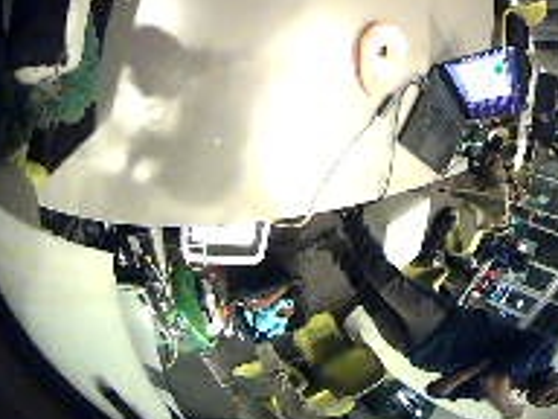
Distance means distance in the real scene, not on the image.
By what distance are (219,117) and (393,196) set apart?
1.541 meters

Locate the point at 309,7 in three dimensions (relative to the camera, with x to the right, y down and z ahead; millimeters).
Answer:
(31, -318, 249)

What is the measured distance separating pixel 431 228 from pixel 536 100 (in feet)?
6.124

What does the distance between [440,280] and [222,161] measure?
2676 millimetres

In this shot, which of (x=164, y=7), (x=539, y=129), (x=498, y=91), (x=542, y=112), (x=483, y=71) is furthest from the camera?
(x=539, y=129)

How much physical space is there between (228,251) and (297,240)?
1.621 feet

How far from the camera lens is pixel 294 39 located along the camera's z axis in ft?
0.913

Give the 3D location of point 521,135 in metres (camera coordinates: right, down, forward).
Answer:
(1.733, -0.295, 0.922)

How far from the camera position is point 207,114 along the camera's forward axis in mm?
313

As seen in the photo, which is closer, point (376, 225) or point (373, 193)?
point (373, 193)

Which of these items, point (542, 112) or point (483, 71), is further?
point (542, 112)

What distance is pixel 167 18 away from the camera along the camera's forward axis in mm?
215

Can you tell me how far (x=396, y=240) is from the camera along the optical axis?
1.423 metres

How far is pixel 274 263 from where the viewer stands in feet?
4.607

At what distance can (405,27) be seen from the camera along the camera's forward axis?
12.32 inches

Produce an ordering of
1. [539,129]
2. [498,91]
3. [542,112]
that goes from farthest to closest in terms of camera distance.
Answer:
[539,129]
[542,112]
[498,91]

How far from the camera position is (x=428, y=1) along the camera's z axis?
0.279 metres

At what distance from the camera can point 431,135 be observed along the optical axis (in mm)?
517

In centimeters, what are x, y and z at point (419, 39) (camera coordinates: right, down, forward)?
(34.2, -39.2, 34.2)

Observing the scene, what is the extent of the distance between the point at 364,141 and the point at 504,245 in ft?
17.374

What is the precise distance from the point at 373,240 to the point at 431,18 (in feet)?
3.219

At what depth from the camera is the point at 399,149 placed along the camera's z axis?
20.12 inches
